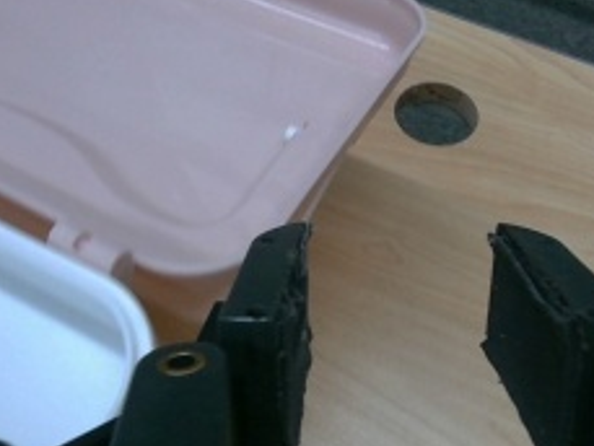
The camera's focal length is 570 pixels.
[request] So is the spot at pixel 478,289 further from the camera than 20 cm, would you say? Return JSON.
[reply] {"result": true}
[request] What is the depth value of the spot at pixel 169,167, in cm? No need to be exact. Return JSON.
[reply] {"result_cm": 20}
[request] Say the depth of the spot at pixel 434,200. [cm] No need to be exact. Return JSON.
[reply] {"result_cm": 30}
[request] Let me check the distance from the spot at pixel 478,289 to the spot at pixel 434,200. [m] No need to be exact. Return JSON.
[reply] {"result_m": 0.05}
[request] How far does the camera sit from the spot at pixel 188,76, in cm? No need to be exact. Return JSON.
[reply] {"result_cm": 23}
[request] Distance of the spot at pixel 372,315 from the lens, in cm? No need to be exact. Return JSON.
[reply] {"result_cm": 26}
